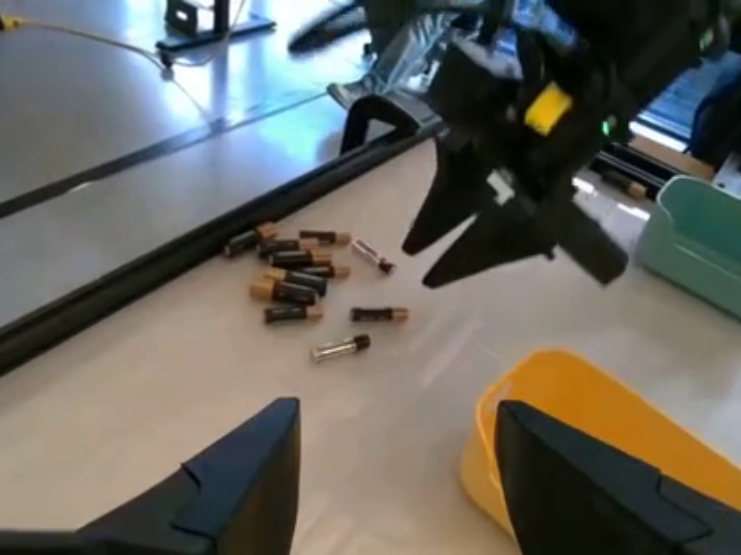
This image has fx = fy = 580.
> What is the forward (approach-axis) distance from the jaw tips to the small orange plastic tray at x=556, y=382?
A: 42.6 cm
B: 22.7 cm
B
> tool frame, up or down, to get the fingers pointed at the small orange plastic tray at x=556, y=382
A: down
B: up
A
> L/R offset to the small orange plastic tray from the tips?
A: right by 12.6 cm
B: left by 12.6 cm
A
